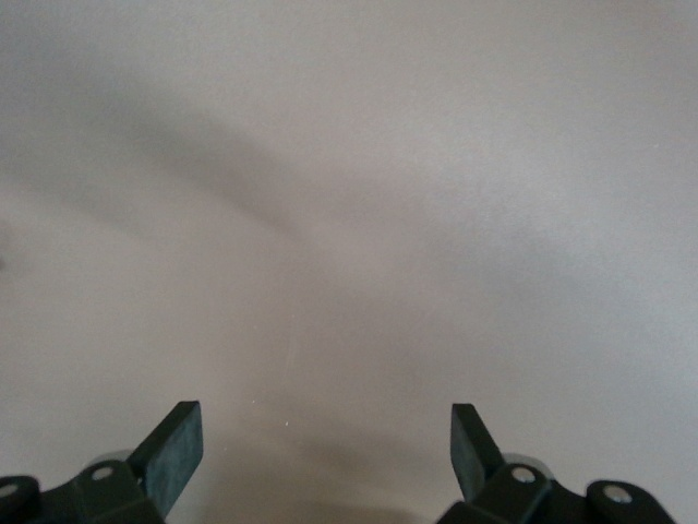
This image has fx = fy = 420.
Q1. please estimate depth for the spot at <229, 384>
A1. ~13.3 inches

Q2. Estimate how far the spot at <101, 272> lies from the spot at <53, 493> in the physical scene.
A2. ~8.7 inches

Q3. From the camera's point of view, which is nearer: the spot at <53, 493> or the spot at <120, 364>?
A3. The spot at <53, 493>

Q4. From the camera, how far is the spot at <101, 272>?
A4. ~11.5 inches

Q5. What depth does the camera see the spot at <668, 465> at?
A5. ~16.4 inches

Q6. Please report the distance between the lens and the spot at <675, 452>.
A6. ~16.2 inches

